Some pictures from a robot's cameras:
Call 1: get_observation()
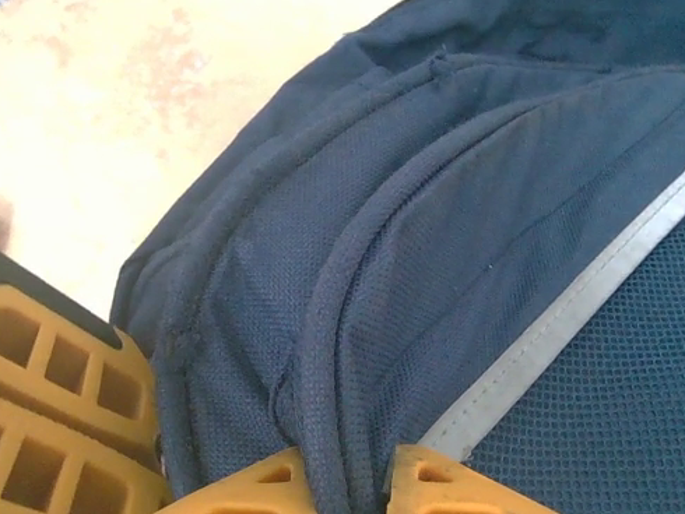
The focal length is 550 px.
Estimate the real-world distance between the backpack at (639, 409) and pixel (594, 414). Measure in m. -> 0.012 m
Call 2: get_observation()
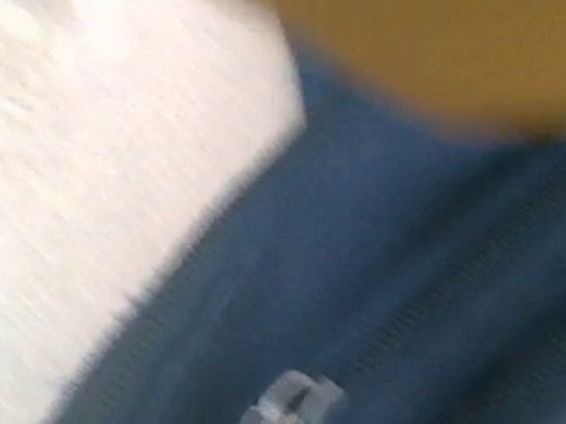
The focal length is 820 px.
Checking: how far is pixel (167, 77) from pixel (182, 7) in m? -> 0.018 m
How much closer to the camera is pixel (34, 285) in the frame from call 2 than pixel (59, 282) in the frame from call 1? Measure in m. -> 0.147 m
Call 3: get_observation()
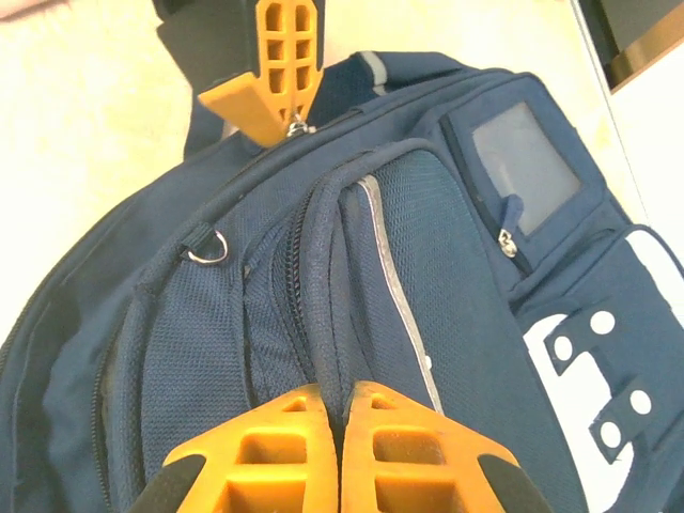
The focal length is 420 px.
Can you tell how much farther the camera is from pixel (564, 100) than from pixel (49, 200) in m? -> 0.223 m
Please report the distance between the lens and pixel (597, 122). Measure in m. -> 0.483 m
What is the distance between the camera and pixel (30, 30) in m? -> 0.287 m
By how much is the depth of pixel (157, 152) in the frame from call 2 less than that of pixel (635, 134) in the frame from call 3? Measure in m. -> 0.361 m
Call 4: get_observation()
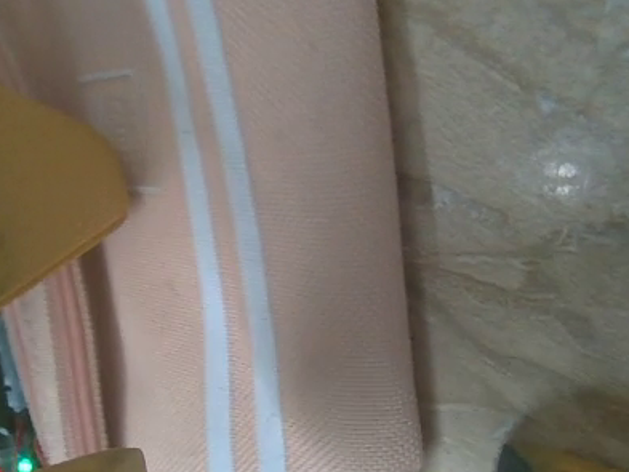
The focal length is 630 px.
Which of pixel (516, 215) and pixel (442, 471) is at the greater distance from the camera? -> Pixel (442, 471)
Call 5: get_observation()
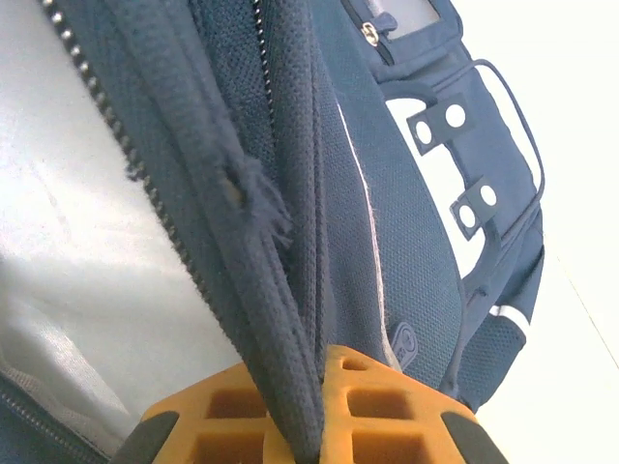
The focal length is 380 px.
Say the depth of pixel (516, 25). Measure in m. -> 0.447 m
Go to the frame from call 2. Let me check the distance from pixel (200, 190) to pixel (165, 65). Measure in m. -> 0.029 m
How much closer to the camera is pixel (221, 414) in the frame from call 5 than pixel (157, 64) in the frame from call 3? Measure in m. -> 0.246 m
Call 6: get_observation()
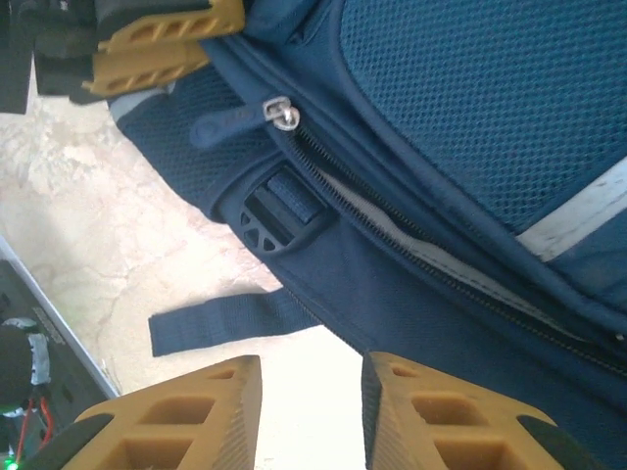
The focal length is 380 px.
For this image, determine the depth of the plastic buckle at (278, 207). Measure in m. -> 0.140 m
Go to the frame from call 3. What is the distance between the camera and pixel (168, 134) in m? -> 0.297 m
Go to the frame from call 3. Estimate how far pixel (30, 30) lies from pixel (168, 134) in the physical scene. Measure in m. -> 0.116 m
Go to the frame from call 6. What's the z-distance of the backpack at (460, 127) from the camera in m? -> 0.095 m
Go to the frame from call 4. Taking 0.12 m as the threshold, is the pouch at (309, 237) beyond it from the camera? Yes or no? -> No
